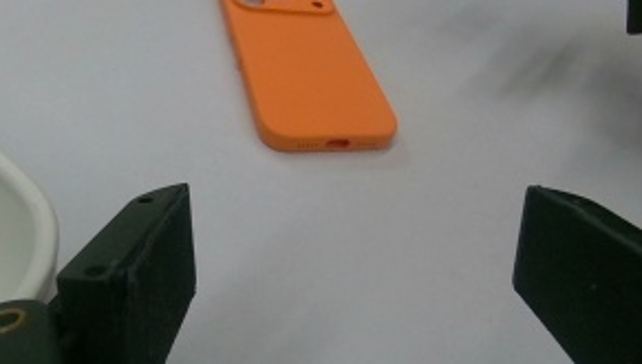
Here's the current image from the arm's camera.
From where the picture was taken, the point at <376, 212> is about 9.0 inches away.
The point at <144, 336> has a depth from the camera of 2.8 inches.
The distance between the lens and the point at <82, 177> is 7.8 inches.
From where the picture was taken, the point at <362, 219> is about 8.8 inches away.
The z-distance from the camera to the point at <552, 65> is 14.6 inches.
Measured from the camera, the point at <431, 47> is 13.6 inches away.
